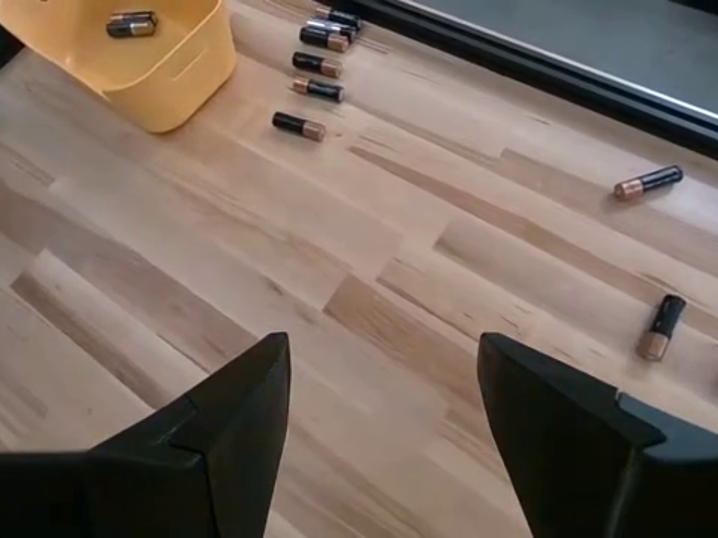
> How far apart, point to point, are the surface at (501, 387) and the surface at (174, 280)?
Approximately 36.0 cm
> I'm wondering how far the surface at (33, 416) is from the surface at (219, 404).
Approximately 39.1 cm
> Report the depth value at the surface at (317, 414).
Approximately 35.1 cm
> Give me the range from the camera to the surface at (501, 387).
Approximately 9.4 cm
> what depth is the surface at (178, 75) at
Approximately 41.4 cm
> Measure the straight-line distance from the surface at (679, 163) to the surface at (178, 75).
Approximately 42.4 cm
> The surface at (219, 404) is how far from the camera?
Approximately 7.1 cm
